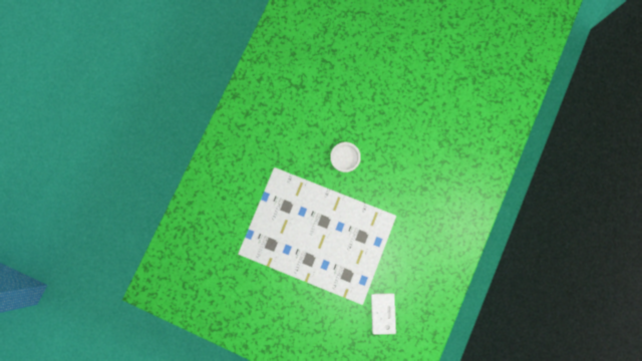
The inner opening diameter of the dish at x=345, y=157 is 5.9 cm.
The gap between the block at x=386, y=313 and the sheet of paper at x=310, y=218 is 0.9 cm.
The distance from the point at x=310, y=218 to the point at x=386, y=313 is 26.5 cm.
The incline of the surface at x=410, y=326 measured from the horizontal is 0 deg.
